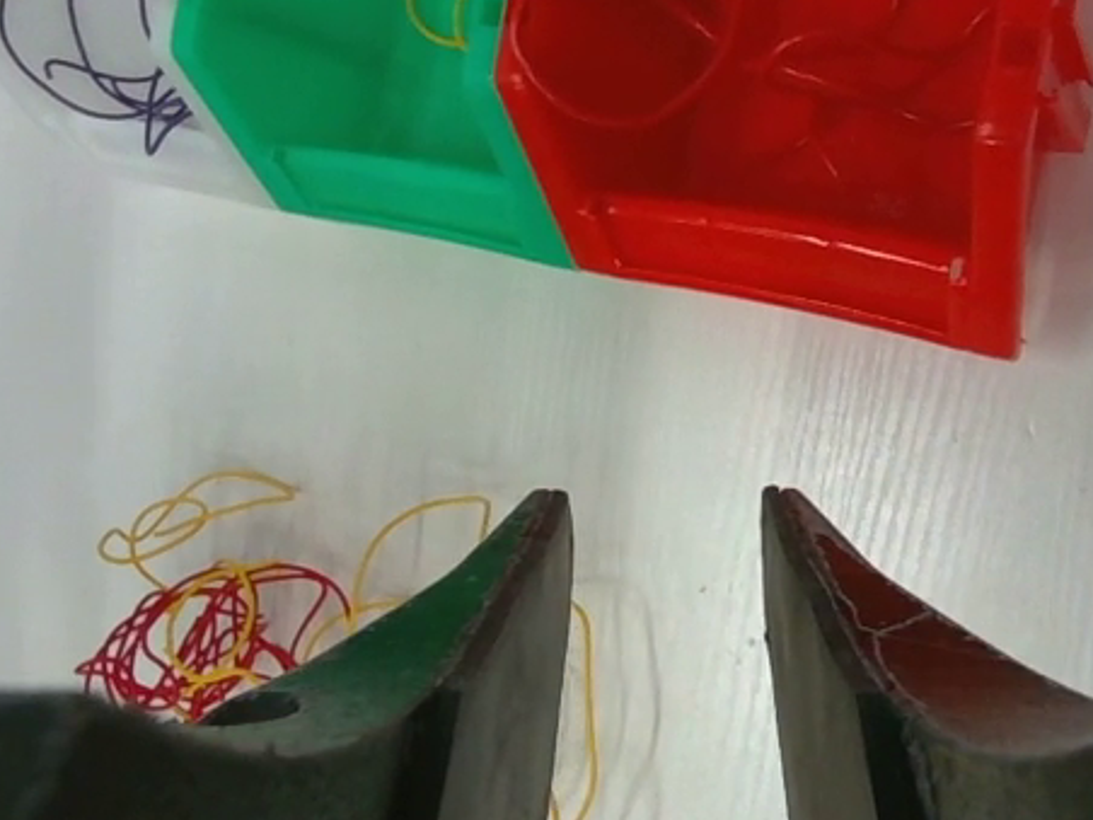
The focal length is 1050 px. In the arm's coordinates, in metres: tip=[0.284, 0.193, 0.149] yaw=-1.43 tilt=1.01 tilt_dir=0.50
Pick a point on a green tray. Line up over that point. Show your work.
Green tray: at (359, 117)
Going straight down, the gripper lands at: (929, 465)
Gap right in the image ≈ -0.185 m
Gap up in the image ≈ 0.113 m
Image right, in the arm's axes = (cos(yaw), sin(yaw)) = (cos(-1.43), sin(-1.43)) = (0.140, -0.990)
Image up, in the arm's axes = (-sin(yaw), cos(yaw)) = (0.990, 0.140)
Move = gap right × image right + gap up × image up = -0.185 × (0.140, -0.990) + 0.113 × (0.990, 0.140) = (0.086, 0.199) m
Target = tip + move = (0.284, 0.193) + (0.086, 0.199) = (0.370, 0.392) m
Distance to move = √(0.086² + 0.199²) = 0.217 m
Lined up before the move (within 0.02 m)? 0.217 ≥ 0.02, so no
